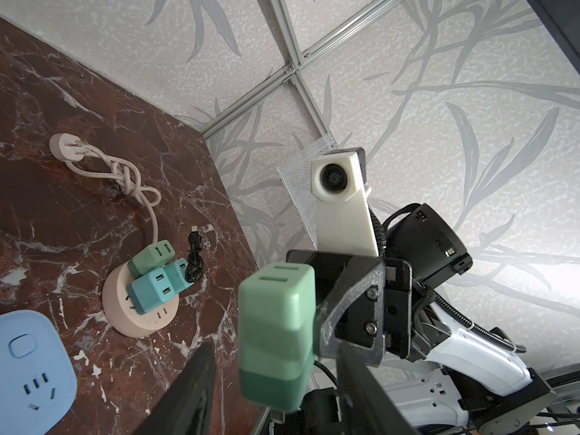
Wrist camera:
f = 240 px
**Question:** The surface at [413, 283]: less than 50cm from camera? Yes or no?
**Answer:** yes

**Question:** The surface at [355, 19]: less than 100cm from camera? Yes or no?
**Answer:** yes

**Question:** The surface at [151, 184]: less than 23cm from camera? Yes or no?
**Answer:** no

**Question:** The surface at [141, 261]: less than 70cm from camera? Yes or no?
**Answer:** yes

**Question:** The surface at [71, 351]: less than 14cm from camera? Yes or no?
**Answer:** no

**Question:** The surface at [214, 144]: less than 130cm from camera? Yes or no?
**Answer:** yes

**Question:** What distance is the surface at [169, 400] from the camera at? Reply in plain English.
**Answer:** By my estimate, the surface at [169, 400] is 6.4cm from the camera.

